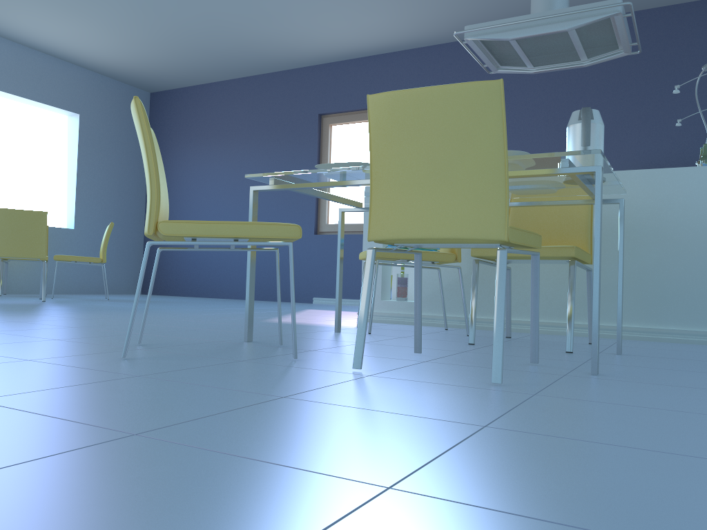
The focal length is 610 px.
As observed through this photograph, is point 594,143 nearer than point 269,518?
No

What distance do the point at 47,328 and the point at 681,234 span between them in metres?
2.75

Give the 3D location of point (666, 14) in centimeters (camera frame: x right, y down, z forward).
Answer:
(248, -198, 484)

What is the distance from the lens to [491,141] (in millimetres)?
1432

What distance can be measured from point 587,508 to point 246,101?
6723 millimetres

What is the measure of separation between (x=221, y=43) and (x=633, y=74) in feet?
12.2

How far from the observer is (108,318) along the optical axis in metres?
3.12

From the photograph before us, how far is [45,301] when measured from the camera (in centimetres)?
473

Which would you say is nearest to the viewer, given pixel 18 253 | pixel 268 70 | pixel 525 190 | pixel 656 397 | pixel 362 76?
pixel 656 397

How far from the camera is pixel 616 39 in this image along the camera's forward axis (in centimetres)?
335

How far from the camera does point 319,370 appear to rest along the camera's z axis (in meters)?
1.52

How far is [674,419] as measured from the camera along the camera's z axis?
1069mm

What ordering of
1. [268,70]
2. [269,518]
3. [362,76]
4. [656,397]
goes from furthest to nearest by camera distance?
[268,70], [362,76], [656,397], [269,518]

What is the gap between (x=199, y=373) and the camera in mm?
1418

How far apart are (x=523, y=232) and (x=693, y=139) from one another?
3918 millimetres

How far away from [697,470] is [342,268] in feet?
6.71

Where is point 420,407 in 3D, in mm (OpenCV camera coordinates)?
(121, 257, 1103)

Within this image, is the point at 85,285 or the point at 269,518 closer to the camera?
the point at 269,518

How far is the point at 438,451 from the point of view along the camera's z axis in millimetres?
812

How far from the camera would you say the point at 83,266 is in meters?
6.79

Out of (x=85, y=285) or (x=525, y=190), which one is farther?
(x=85, y=285)

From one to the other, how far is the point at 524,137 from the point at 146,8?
135 inches

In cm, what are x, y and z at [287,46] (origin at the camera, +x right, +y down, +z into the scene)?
(-64, -212, 595)
